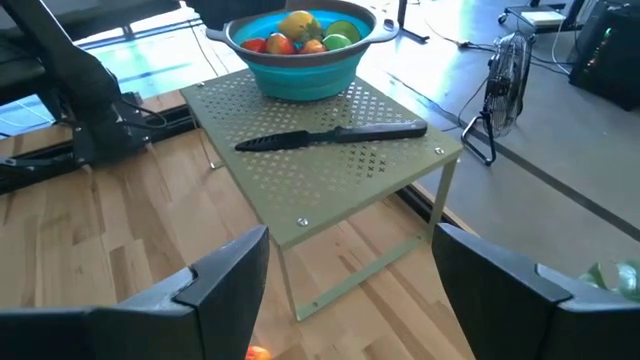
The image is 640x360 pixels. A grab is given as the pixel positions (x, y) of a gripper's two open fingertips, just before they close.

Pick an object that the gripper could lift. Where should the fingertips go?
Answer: [[378, 119], [393, 148]]

